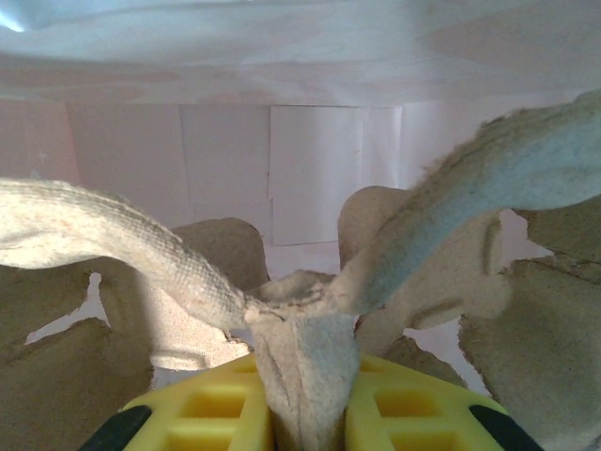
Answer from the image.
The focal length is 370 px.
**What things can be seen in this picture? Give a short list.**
Moulded pulp carrier, yellow gripper fingers, pale paper-like surfaces

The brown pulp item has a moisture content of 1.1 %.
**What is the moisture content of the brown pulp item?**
1.1 %

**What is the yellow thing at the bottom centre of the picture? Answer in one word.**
Gripper

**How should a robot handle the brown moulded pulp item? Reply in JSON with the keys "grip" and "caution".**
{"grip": "gentle", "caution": "the pulp can tear or crush if squeezed hard"}

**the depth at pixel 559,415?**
4.0 inches from the camera.

